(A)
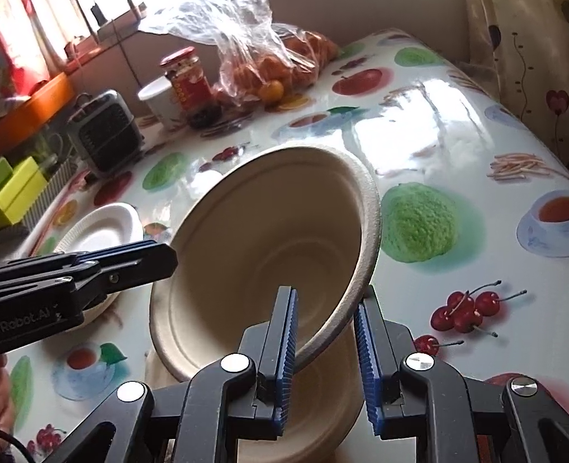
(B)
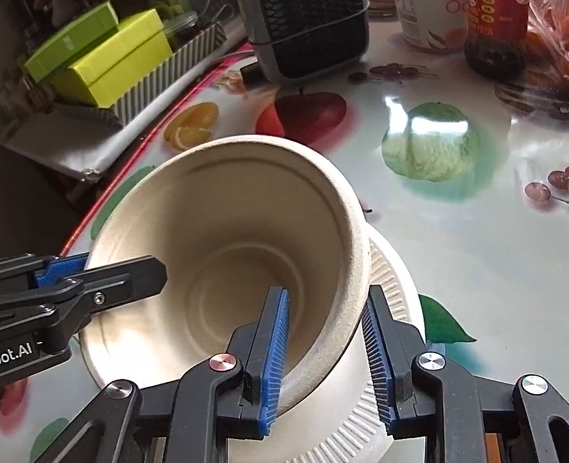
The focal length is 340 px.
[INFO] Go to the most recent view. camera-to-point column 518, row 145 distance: 205 millimetres
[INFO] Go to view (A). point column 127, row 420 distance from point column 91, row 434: 10 millimetres
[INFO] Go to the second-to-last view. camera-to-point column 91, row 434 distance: 57 millimetres
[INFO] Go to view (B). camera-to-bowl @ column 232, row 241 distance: 182 millimetres
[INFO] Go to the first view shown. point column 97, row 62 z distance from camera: 729 millimetres
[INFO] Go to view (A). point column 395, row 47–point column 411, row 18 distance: 200 millimetres
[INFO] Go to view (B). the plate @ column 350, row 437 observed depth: 123 millimetres
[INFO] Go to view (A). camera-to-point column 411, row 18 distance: 618 millimetres
